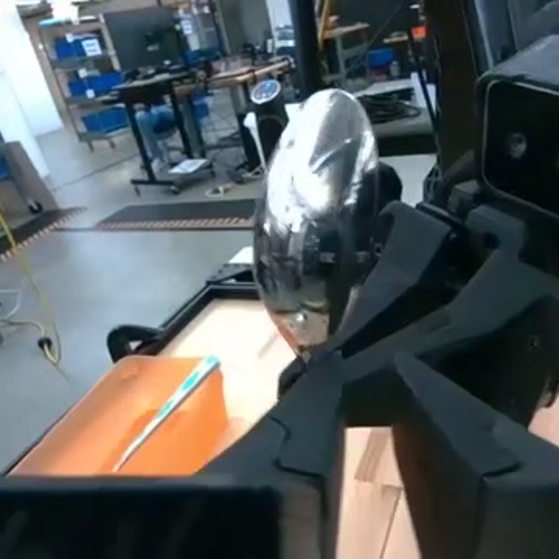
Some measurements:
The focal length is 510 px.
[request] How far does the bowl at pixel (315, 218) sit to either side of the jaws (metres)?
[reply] 0.012m left.
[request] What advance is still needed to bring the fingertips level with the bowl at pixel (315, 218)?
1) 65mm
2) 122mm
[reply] 1) 65mm
